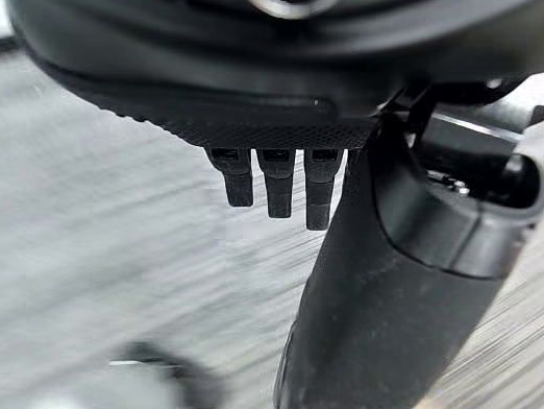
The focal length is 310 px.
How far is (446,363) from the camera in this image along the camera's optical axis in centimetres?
7.3

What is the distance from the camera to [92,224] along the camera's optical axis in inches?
19.17

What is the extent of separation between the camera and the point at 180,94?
0.06m

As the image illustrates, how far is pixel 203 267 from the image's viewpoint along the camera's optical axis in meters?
0.50

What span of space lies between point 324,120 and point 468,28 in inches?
1.06

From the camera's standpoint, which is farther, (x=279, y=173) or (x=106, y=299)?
(x=106, y=299)

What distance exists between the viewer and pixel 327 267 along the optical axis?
0.08 meters

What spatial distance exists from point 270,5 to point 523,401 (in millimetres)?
828

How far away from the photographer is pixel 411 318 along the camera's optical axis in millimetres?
62

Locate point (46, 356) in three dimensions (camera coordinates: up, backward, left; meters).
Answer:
(-0.203, -0.458, 0.299)

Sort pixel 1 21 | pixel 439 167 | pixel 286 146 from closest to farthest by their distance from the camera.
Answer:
pixel 439 167, pixel 286 146, pixel 1 21

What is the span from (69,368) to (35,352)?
48mm

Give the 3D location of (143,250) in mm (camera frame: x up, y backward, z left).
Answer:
(-69, -493, 189)

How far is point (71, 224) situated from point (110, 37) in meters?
0.51

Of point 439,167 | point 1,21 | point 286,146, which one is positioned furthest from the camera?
point 1,21

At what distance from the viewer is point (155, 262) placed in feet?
1.62

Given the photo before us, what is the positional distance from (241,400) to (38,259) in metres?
0.35

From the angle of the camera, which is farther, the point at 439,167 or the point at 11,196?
the point at 11,196

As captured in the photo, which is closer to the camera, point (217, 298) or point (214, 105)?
point (214, 105)

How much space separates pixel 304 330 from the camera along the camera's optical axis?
0.09m

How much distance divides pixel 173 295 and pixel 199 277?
0.145 feet

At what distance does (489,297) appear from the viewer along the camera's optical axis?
0.203 ft

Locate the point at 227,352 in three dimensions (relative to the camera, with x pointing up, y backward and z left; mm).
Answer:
(-225, -494, 66)
